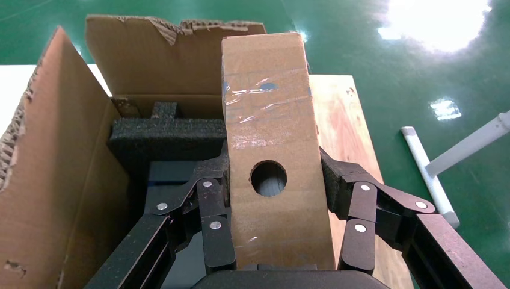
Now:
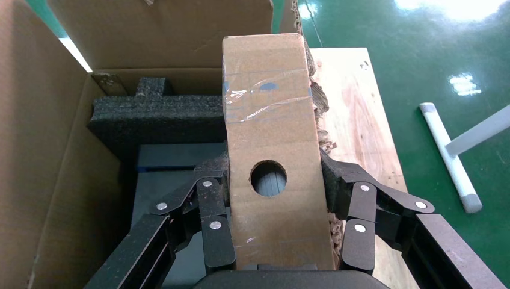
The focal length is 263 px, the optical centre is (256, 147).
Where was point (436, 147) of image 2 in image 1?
[417, 168]
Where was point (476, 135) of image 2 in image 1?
[451, 157]
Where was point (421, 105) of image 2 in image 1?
[403, 128]
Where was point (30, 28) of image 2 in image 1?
[72, 62]
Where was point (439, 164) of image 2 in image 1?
[420, 184]
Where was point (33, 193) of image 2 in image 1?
[66, 201]
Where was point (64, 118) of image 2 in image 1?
[90, 137]
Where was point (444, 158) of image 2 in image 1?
[424, 178]
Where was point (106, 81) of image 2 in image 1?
[124, 104]
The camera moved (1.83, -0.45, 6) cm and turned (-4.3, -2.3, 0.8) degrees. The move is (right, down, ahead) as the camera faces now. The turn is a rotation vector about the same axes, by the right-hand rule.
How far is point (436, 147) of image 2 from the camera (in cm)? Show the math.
Match in image 1: (417, 168)
Lens distortion: small
Corrected for the turn = (417, 168) rotated by (4.3, 2.3, -0.8) degrees = (432, 146)
Shift in x = 432 - 436 = -4 px, too small to triangulate
Depth: about 120.6 cm
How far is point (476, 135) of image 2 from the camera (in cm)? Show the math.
Match in image 1: (451, 157)
Lens distortion: small
Corrected for the turn = (451, 157) rotated by (4.3, 2.3, -0.8) degrees = (468, 134)
Shift in x = 468 - 476 = -8 px, too small to triangulate
Depth: about 100.6 cm
